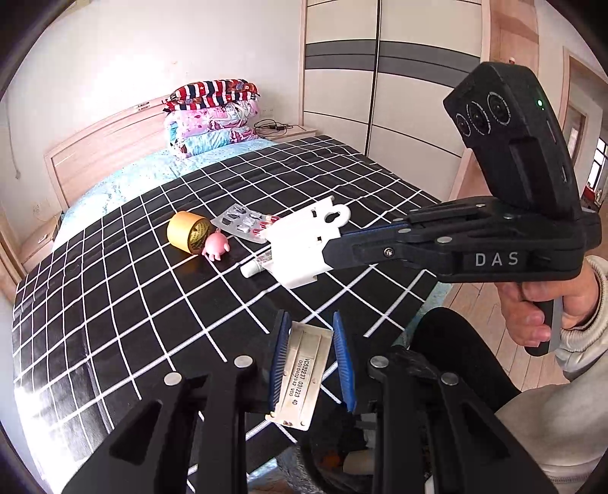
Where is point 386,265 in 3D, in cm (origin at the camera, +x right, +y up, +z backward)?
(9.3, -0.7, -27.5)

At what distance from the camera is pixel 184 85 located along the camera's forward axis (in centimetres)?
104.2

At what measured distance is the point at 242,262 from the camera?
265 mm

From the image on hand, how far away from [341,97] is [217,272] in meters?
2.102

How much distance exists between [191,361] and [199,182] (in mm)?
346

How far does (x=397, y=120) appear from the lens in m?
1.491

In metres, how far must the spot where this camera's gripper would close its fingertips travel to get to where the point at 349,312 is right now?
0.106

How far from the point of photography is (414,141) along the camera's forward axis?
1.486 meters

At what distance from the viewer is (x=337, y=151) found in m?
0.535

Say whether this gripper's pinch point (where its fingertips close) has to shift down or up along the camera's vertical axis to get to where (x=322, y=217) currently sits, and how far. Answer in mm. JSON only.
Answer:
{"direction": "up", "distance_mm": 62}

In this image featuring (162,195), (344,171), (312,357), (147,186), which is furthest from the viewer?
(147,186)

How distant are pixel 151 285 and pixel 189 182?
0.253m

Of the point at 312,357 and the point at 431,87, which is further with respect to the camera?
the point at 431,87

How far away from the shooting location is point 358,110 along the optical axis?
1.681 m

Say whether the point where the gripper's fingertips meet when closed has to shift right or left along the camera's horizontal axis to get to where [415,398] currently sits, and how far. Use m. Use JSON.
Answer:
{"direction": "right", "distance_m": 0.034}

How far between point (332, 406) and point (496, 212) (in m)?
0.177

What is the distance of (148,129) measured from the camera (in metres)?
1.252

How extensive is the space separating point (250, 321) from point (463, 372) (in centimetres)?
38.9

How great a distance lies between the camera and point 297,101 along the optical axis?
1.992 metres

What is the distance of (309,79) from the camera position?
71.36 inches

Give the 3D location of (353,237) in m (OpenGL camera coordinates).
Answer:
(0.024, 0.012, -0.129)

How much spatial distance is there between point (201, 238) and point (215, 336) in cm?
12.5

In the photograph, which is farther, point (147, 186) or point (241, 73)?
point (241, 73)

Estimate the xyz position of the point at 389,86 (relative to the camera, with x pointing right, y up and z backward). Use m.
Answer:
(0.611, 1.339, -1.360)

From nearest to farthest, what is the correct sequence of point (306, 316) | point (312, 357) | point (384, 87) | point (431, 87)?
point (312, 357) → point (306, 316) → point (431, 87) → point (384, 87)

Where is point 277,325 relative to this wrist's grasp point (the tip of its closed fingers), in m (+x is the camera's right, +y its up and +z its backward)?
(-0.015, 0.005, 0.027)

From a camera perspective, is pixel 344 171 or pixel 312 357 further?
pixel 344 171
